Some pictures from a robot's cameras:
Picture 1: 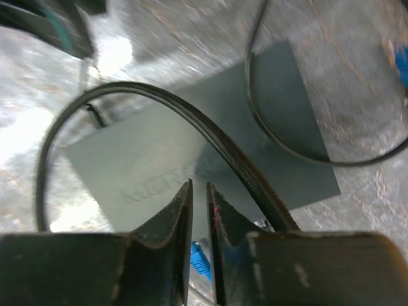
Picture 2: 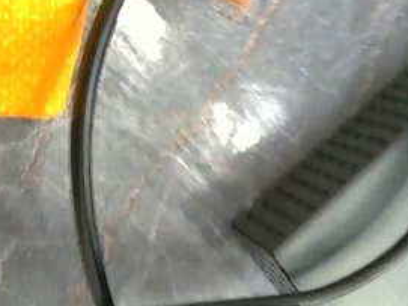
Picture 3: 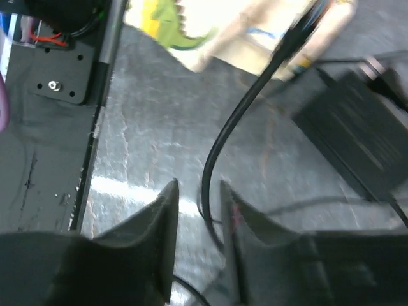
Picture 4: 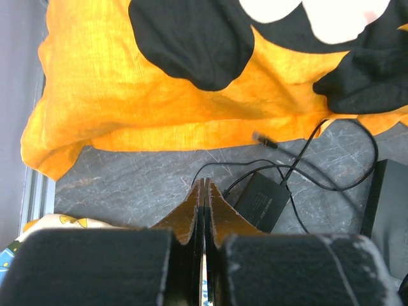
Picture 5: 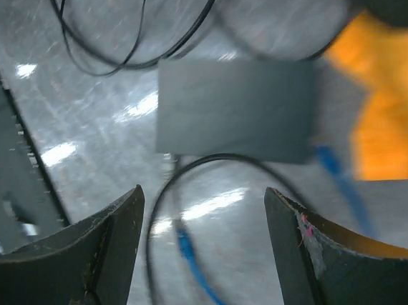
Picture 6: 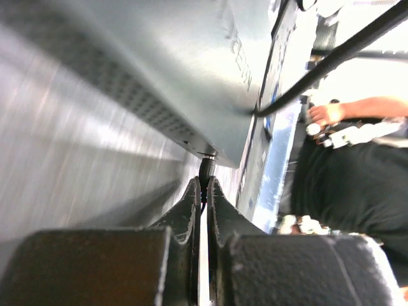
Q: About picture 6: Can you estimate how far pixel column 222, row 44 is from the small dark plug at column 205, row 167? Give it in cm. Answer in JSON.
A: {"estimate_cm": 6.4}
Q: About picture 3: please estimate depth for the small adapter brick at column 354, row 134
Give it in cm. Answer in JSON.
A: {"estimate_cm": 21.2}
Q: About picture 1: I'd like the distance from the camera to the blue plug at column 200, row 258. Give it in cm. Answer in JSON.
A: {"estimate_cm": 19.6}
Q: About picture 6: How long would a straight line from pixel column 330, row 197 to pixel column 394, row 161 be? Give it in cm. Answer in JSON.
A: {"estimate_cm": 23.9}
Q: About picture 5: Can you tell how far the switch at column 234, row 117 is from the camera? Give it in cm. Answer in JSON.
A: {"estimate_cm": 28.3}
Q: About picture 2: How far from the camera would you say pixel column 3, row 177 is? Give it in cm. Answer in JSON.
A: {"estimate_cm": 13.2}
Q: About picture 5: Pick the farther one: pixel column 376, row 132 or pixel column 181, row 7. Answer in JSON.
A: {"estimate": "pixel column 181, row 7"}
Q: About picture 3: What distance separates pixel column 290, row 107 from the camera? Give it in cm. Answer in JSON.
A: {"estimate_cm": 25.2}
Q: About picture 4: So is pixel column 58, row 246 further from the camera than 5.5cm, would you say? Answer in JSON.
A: {"estimate": false}
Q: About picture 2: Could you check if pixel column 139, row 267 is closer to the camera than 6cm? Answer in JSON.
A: {"estimate": false}
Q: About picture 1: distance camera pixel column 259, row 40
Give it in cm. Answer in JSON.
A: {"estimate_cm": 15.3}
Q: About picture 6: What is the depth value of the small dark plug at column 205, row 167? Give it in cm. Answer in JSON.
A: {"estimate_cm": 14.1}
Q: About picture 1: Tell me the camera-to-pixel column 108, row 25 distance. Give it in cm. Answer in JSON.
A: {"estimate_cm": 16.1}
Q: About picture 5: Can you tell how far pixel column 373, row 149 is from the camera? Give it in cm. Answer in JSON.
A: {"estimate_cm": 26.8}
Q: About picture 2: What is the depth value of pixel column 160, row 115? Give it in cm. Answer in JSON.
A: {"estimate_cm": 14.2}
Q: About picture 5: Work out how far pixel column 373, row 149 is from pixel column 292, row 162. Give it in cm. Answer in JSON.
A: {"estimate_cm": 7.9}
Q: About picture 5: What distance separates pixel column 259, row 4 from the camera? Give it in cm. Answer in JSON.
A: {"estimate_cm": 29.0}
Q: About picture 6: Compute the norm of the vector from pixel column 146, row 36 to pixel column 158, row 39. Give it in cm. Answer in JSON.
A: {"estimate_cm": 0.5}
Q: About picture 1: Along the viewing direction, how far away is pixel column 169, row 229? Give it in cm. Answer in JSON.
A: {"estimate_cm": 8.1}
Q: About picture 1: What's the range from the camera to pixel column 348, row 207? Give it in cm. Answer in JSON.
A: {"estimate_cm": 18.4}
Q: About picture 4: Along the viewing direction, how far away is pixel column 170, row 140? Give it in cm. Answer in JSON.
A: {"estimate_cm": 39.6}
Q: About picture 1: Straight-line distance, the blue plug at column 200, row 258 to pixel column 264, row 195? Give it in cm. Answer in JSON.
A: {"estimate_cm": 13.9}
